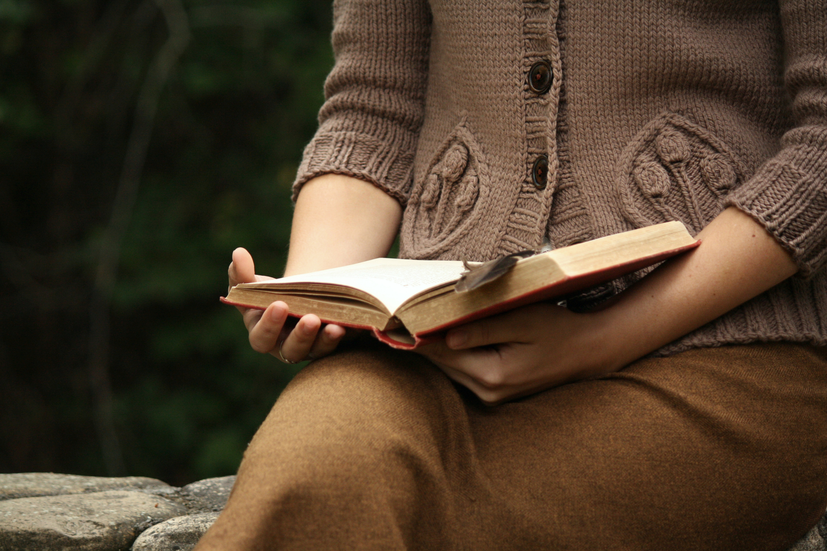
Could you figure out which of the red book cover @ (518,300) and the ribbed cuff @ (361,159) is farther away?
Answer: The ribbed cuff.
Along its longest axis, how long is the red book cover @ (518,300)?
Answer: 26.8 cm.
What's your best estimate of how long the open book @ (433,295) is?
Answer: 27.0 cm.
